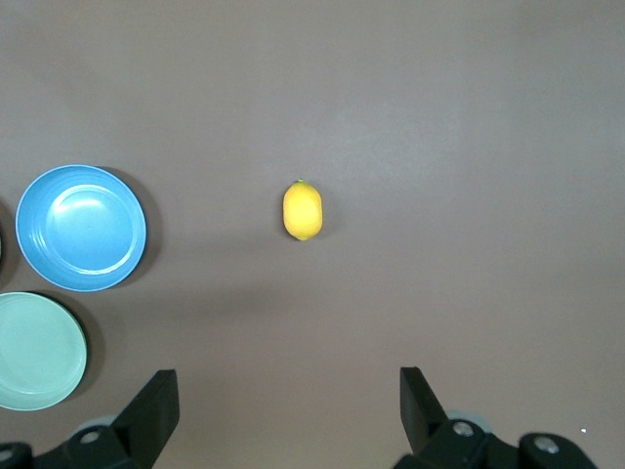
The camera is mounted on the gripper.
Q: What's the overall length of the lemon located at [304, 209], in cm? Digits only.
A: 9.1
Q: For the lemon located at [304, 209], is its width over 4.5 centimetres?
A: Yep.
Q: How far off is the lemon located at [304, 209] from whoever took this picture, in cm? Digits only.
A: 55.1
